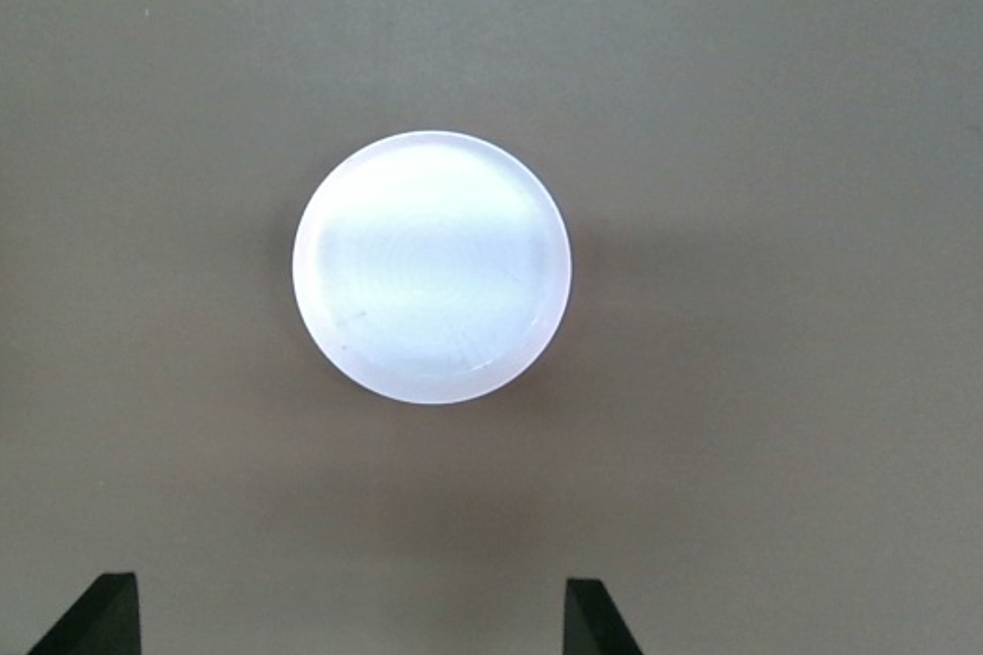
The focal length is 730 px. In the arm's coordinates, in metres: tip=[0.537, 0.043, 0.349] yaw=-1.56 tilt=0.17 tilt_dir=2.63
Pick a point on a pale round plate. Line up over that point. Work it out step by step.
Pale round plate: at (432, 261)
Going straight down, the gripper lands at: (428, 287)
Error right in the image: about 0.003 m
Error up in the image: about 0.018 m
Image right, in the arm's axes = (cos(yaw), sin(yaw)) = (cos(-1.56), sin(-1.56)) = (0.011, -1.000)
Image up, in the arm's axes = (-sin(yaw), cos(yaw)) = (1.000, 0.011)
Move = error right * image right + error up * image up = 0.003 * (0.011, -1.000) + 0.018 * (1.000, 0.011) = (0.018, -0.003) m
New position = tip + move = (0.537, 0.043) + (0.018, -0.003) = (0.555, 0.040) m
Length of the move = sqrt(0.018^2 + (-0.003)^2) = 0.018 m
Already lined up (within 0.02 m)? 0.018 < 0.02, so yes
